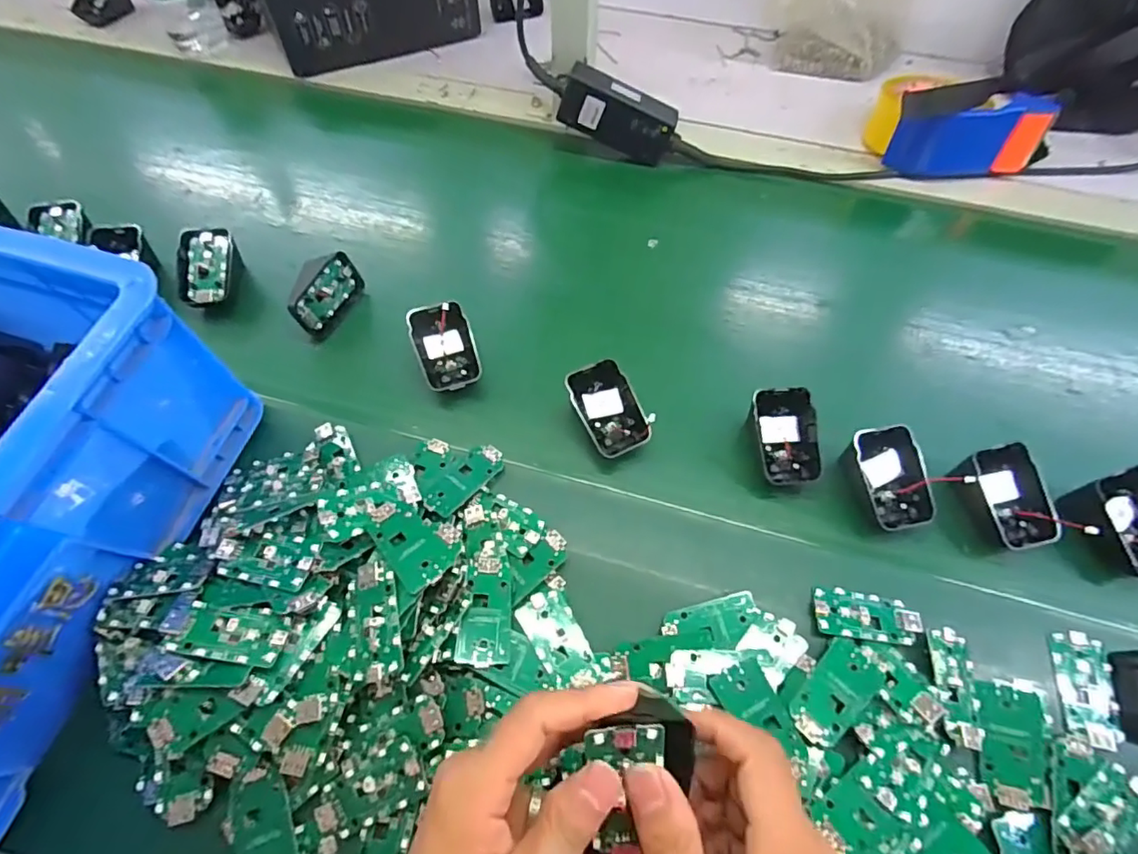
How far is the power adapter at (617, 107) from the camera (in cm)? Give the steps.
Opposite edges: (564, 88), (671, 143)
Actual span ≈ 12.0 cm
Apparent span = √((671 − 564)² + (143 − 88)²) = 120 px
Focal length ≈ 560 px
Depth = focal length × actual span ÷ apparent span = 560 × 12.0 ÷ 120 = 56.0 cm
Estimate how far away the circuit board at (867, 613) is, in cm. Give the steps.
Opposite edges: (811, 609), (923, 624)
Actual span ≈ 7.2 cm
Apparent span = √((923 − 811)² + (624 − 609)²) = 113 px
Depth = focal length × actual span ÷ apparent span = 560 × 7.2 ÷ 113 = 35.7 cm
